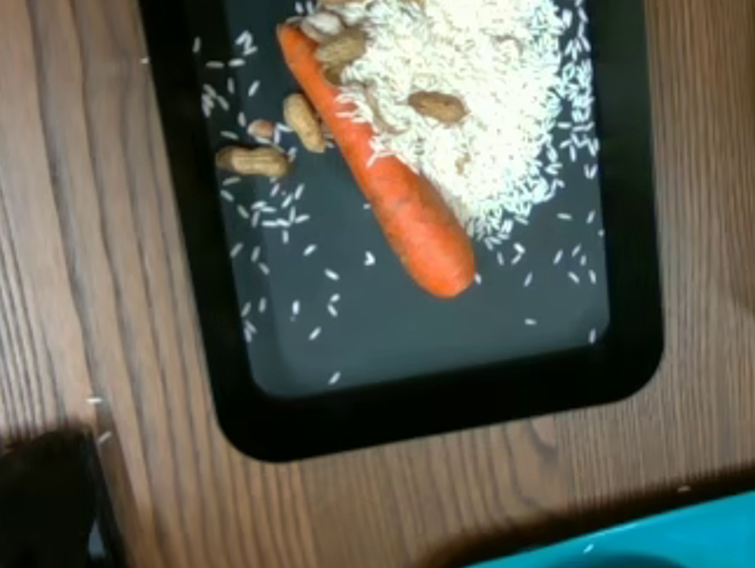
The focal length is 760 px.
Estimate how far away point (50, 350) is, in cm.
32.3
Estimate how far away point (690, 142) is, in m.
0.353
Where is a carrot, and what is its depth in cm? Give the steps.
Position in the image: (420, 226)
Edges: (286, 25), (461, 289)
Size in the image = √((461 − 286)² + (289 − 25)²) = 317 px
Physical size ≈ 12.8 cm
Depth = focal length × physical size / size in the image = 760 × 12.8 / 317 = 30.7 cm
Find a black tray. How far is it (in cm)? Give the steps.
Position in the image: (416, 364)
Edges: (161, 124), (645, 86)
Size in the image = √((645 − 161)² + (124 − 86)²) = 485 px
Physical size ≈ 20.8 cm
Depth = focal length × physical size / size in the image = 760 × 20.8 / 485 = 32.6 cm
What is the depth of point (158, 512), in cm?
34.3
